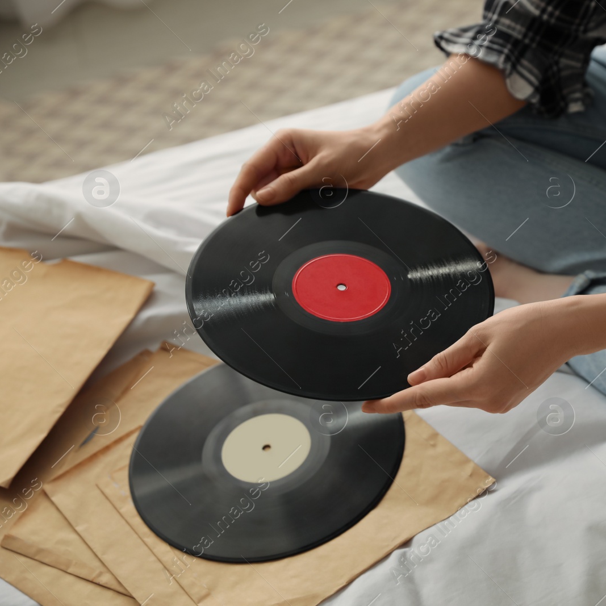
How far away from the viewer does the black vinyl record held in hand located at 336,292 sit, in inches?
39.5in
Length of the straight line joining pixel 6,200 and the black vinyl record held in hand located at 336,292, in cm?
52.5cm
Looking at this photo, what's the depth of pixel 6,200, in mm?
1264mm
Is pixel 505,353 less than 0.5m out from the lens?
no
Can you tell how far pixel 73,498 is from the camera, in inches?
41.1in
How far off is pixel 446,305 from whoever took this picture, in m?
0.979m
